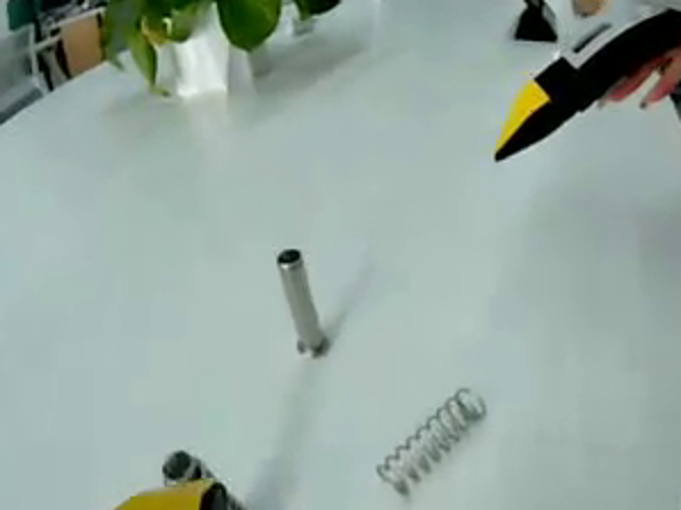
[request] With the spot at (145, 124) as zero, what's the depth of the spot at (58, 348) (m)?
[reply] -0.299 m
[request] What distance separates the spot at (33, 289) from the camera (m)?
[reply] 0.331 m
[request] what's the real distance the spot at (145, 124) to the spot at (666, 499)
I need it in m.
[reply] 0.632 m
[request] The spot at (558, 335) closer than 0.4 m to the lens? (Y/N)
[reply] Y
